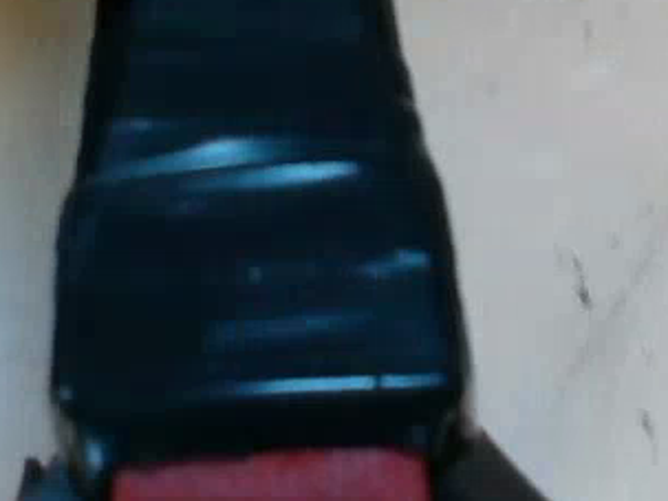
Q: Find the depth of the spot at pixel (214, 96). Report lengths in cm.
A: 9.3 centimetres.
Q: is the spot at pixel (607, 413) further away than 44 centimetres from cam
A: No.
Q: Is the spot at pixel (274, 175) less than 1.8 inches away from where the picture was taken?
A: No.
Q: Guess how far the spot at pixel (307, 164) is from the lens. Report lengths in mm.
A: 90 millimetres.
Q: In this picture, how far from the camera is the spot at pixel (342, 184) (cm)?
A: 9.0 centimetres.
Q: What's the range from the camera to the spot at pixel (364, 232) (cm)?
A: 8.8 centimetres.
